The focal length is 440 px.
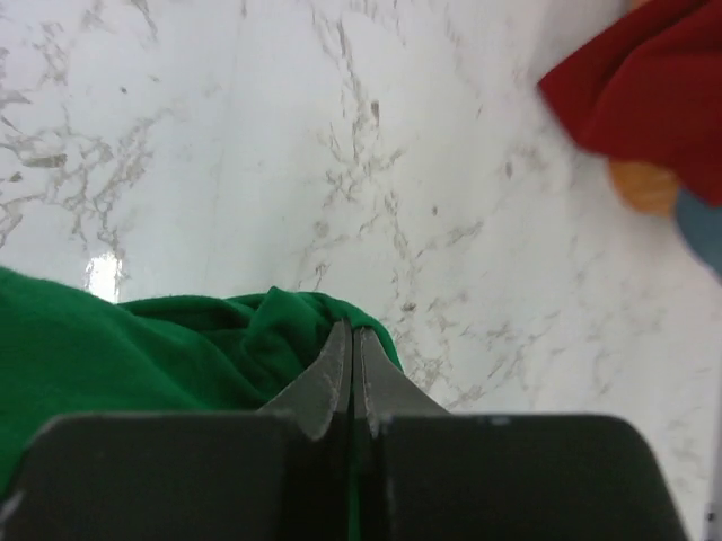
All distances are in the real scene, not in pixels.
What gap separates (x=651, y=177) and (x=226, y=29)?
14.17 inches

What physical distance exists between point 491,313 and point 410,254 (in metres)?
0.092

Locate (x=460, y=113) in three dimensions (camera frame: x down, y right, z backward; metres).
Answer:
(-0.135, 0.087, -0.374)

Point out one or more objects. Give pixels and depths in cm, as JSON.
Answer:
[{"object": "red shirt", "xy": [649, 90], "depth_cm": 28.6}]

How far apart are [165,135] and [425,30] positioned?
0.743ft

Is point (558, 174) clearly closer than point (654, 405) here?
Yes

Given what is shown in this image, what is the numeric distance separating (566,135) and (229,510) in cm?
44.5

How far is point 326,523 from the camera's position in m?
0.062

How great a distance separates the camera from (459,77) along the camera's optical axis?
1.226 ft

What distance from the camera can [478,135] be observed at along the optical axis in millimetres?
379

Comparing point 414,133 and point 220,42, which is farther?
point 414,133

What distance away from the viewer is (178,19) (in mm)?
316

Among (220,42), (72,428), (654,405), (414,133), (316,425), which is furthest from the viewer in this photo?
(654,405)

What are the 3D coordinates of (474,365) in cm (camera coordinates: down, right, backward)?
(8.1, 10.0, -38.1)

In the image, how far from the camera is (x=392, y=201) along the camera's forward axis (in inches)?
14.15

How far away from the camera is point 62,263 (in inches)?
11.78

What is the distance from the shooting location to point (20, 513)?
0.098ft

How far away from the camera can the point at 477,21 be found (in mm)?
377
